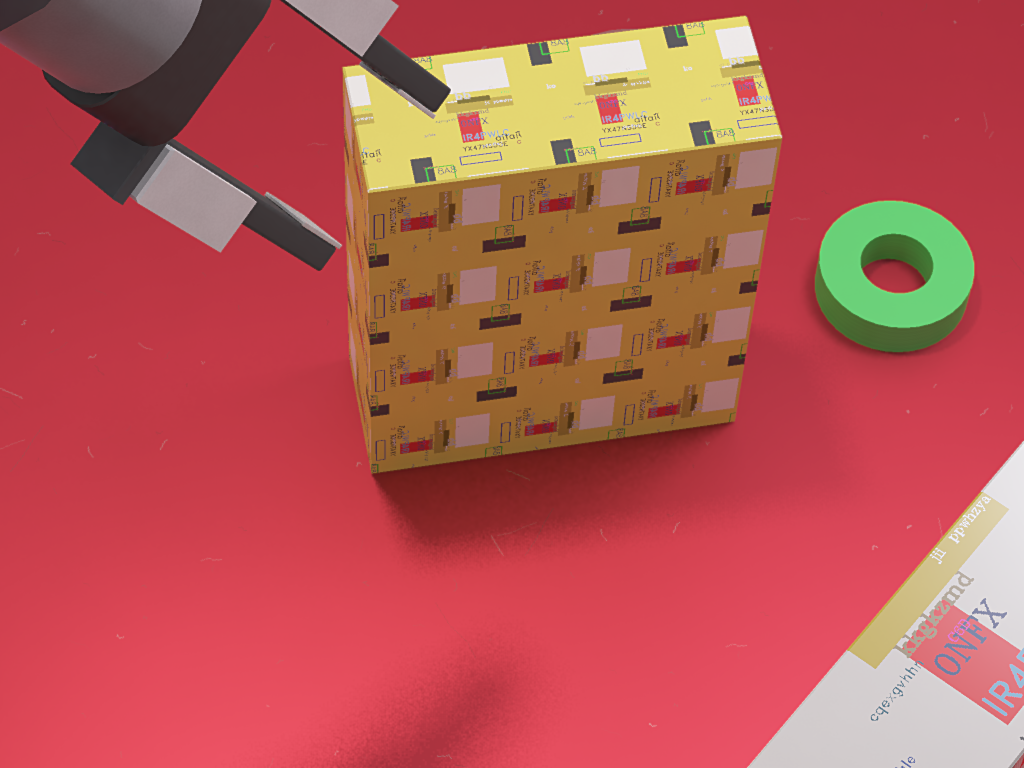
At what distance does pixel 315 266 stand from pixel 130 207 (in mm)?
347

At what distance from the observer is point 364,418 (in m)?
1.336

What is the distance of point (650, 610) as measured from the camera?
131.0cm

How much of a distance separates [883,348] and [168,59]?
49.8 cm

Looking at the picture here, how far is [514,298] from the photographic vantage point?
1250 mm

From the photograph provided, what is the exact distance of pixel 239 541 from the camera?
1.322m

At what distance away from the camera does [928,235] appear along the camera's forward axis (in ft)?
4.575

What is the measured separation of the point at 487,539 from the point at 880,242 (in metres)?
0.226

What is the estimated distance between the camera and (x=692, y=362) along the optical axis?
131.4 cm

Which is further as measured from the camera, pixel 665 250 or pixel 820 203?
pixel 820 203

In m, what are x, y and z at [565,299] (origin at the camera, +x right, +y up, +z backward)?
(0.021, 0.033, -1.258)

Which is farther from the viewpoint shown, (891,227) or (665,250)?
(891,227)

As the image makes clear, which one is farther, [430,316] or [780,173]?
[780,173]

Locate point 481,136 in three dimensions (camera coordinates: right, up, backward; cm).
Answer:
(-1.1, 9.3, -118.9)

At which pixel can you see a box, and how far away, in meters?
(556, 242), 1.223 meters

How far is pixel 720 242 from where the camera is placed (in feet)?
4.083

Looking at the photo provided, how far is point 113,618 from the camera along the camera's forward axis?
130.0 cm

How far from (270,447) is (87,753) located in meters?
0.159
